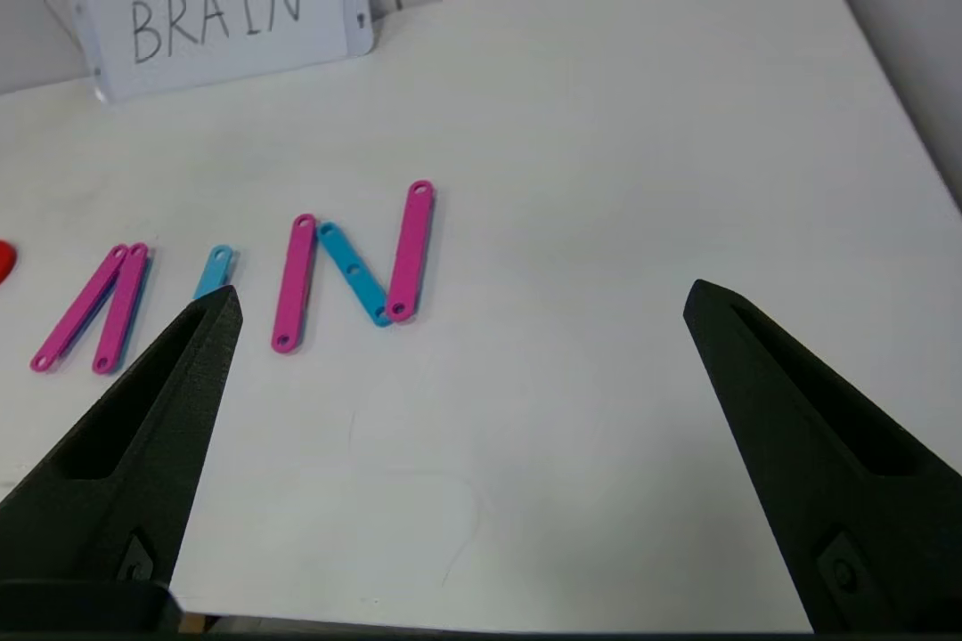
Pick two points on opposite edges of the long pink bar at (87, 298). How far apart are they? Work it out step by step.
True size: about 12.8 cm
Endpoints: (36, 371), (124, 246)
Size in pixels = sqrt((124 - 36)^2 + (371 - 246)^2) = 153 px
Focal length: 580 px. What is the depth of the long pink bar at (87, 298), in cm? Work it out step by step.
Depth = focal length * true size / size in pixels = 580 * 12.8 / 153 = 48.5 cm
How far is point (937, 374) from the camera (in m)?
0.298
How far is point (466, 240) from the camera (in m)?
0.430
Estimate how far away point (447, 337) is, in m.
0.389
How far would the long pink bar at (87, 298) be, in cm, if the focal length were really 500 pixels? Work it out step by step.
Depth = focal length * true size / size in pixels = 500 * 12.8 / 153 = 41.8 cm
